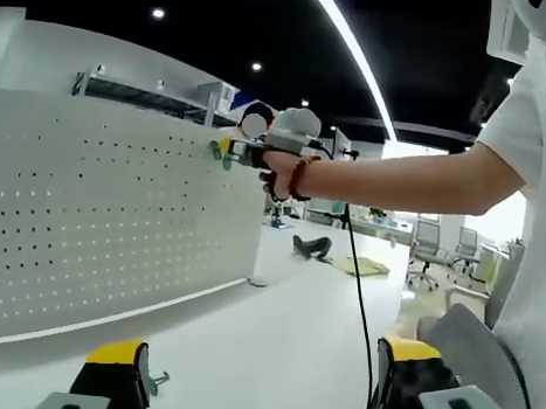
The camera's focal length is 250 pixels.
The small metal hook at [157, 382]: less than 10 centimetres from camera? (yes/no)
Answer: no
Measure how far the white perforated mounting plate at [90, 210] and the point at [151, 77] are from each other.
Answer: 307.2 centimetres
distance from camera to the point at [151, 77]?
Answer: 257.8 centimetres
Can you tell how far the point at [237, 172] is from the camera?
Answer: 57.3 centimetres
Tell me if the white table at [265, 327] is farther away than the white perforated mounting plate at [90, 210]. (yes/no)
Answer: yes
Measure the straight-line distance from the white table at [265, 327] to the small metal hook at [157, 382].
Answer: 25.3 centimetres
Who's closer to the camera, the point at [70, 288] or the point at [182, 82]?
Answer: the point at [70, 288]
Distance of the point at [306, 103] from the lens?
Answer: 502.3 centimetres
